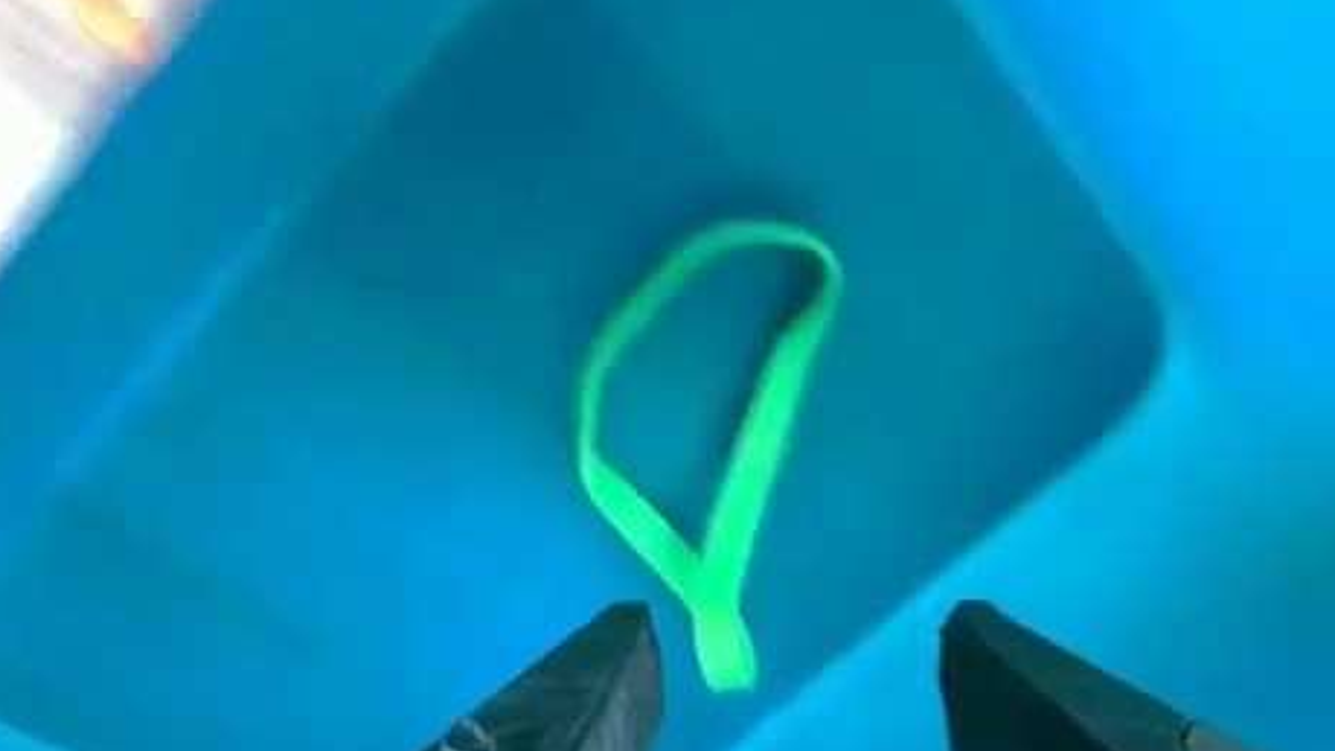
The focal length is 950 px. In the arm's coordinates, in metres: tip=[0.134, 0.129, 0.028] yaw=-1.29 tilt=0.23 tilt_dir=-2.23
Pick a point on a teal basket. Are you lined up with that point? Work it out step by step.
Teal basket: pixel (382, 408)
Spot straight below the gripper: (763, 480)
Error right in the picture: about -0.052 m
Error up in the picture: about 0.016 m
Picture right, in the arm's axes = (cos(yaw), sin(yaw)) = (cos(-1.29), sin(-1.29)) = (0.277, -0.961)
Picture up, in the arm's axes = (-sin(yaw), cos(yaw)) = (0.961, 0.277)
Move = error right * picture right + error up * picture up = -0.052 * (0.277, -0.961) + 0.016 * (0.961, 0.277) = (0.001, 0.054) m
Target = tip + move = (0.134, 0.129) + (0.001, 0.054) = (0.135, 0.183) m
Distance to move = sqrt(0.001^2 + 0.054^2) = 0.054 m
Lined up (within 0.02 m)? 0.054 >= 0.02, so no
